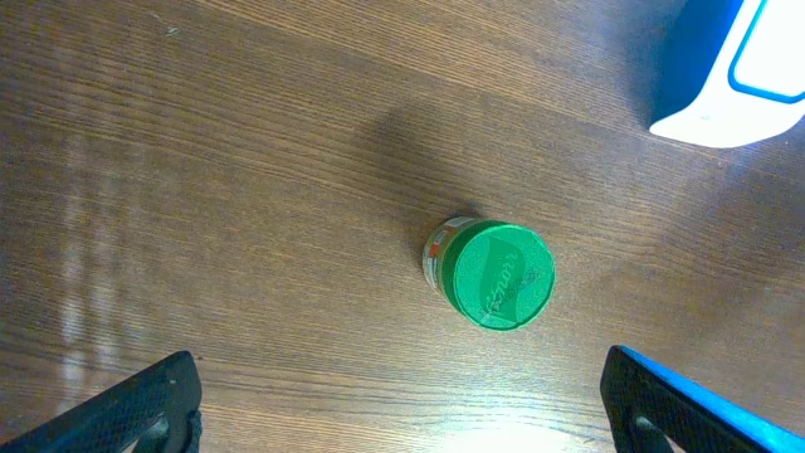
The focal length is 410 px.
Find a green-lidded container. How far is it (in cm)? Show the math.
Location: (487, 259)
Endpoints: (476, 323), (499, 221)
Span in the image = √((499 − 476)² + (323 − 221)²) = 105 px
Actual span ≈ 6.2 cm
Distance = focal length × actual span ÷ span in the image = 410 × 6.2 ÷ 105 = 24.2 cm
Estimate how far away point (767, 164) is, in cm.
37.3
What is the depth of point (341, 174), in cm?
30.6
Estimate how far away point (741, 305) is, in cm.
37.9
